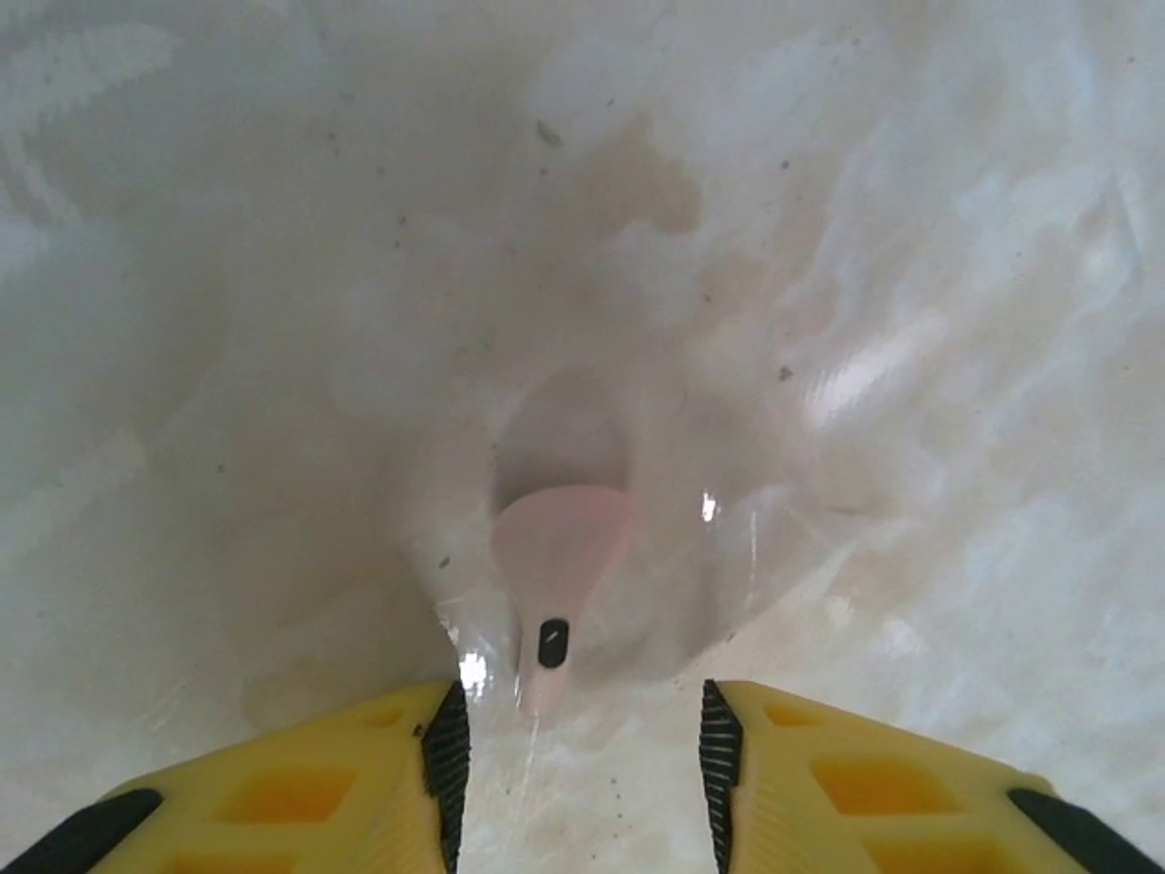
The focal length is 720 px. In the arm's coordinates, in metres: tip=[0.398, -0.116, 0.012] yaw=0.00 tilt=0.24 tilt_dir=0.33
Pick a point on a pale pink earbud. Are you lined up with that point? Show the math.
Pale pink earbud: at (556, 565)
Where the gripper would land: (580, 693)
Gap right in the picture ≈ -0.003 m
Gap up in the picture ≈ 0.020 m
Picture right, in the arm's axes = (cos(yaw), sin(yaw)) = (cos(0.00), sin(0.00)) = (1.000, 0.000)
Picture up, in the arm's axes = (-sin(yaw), cos(yaw)) = (0.000, 1.000)
Move = gap right * picture right + gap up * picture up = -0.003 * (1.000, 0.000) + 0.020 * (0.000, 1.000) = (-0.003, 0.020) m
Target = tip + move = (0.398, -0.116) + (-0.003, 0.020) = (0.395, -0.096) m
Distance to move = sqrt((-0.003)^2 + 0.020^2) = 0.02022 m
Lined up (within 0.02 m)? 0.02022 >= 0.02, so no
